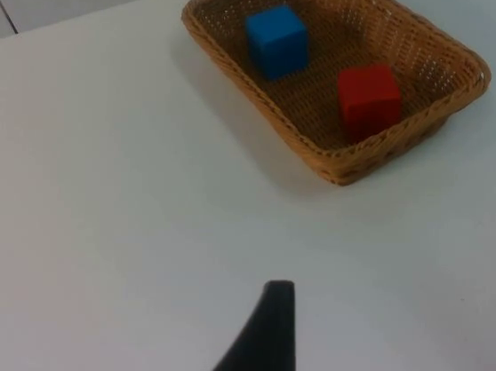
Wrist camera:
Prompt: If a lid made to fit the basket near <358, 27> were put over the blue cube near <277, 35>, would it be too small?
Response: no

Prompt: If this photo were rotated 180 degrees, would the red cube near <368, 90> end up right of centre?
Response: no

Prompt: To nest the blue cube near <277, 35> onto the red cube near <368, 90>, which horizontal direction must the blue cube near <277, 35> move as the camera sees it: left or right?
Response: right

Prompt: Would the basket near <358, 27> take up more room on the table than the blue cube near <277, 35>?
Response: yes

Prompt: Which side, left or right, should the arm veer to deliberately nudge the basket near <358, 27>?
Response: right

